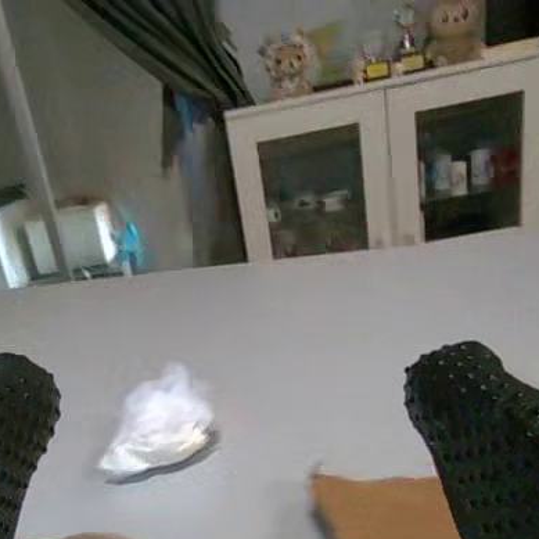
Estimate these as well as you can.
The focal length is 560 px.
| the tissue width (real) (cm) | 5 |
| the tissue major axis length (cm) | 7 |
| the tissue depth from viewpoint (cm) | 29 |
